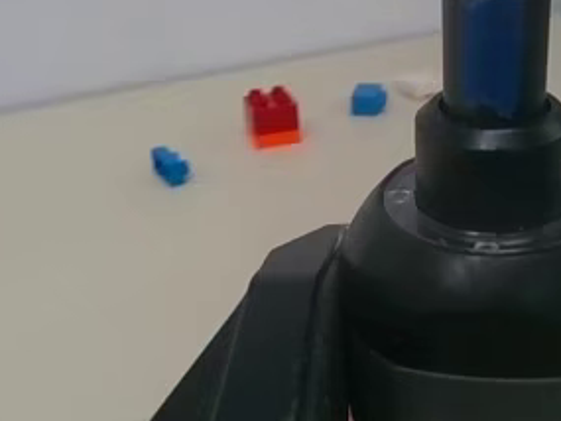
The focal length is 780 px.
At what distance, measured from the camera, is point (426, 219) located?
7.8cm

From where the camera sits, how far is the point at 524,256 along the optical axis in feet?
0.24

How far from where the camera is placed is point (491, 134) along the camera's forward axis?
73 mm

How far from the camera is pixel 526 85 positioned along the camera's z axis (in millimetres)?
71

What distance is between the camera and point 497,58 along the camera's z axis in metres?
0.07

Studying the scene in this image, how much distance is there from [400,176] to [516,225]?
15 millimetres

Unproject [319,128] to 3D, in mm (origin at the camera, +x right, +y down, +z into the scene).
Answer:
(29, -58, 560)

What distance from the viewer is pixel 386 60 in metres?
0.71

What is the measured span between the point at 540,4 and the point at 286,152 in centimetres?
45.9

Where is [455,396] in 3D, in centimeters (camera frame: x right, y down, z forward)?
(1.7, 1.8, 7.5)

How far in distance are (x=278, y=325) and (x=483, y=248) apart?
0.068ft

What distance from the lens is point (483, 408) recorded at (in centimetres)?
7.4

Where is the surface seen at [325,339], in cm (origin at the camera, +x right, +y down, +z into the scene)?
(0.4, 1.2, 7.4)

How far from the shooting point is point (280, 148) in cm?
53.4

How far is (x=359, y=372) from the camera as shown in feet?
0.27
